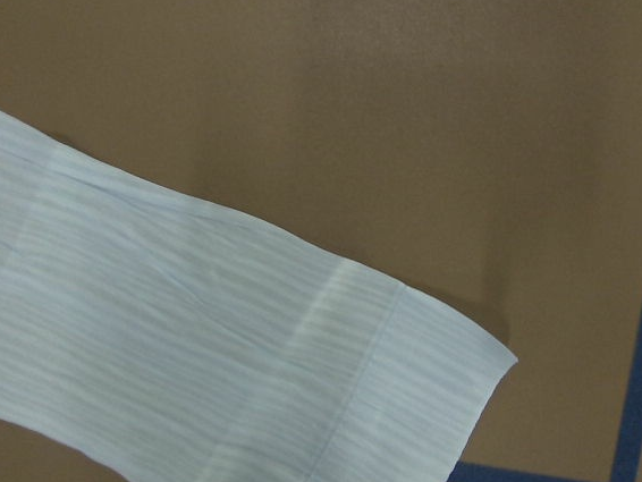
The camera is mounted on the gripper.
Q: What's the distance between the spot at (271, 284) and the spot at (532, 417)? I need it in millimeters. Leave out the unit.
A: 118
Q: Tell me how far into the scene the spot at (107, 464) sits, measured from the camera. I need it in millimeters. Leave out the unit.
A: 222
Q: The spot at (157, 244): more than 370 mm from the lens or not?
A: nope
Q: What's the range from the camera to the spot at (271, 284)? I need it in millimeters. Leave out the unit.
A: 213
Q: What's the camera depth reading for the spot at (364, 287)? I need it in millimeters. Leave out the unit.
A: 208
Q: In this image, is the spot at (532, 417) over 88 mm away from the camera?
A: yep
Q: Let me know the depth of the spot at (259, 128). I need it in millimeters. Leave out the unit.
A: 212
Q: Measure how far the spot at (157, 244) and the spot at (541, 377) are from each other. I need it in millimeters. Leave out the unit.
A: 165
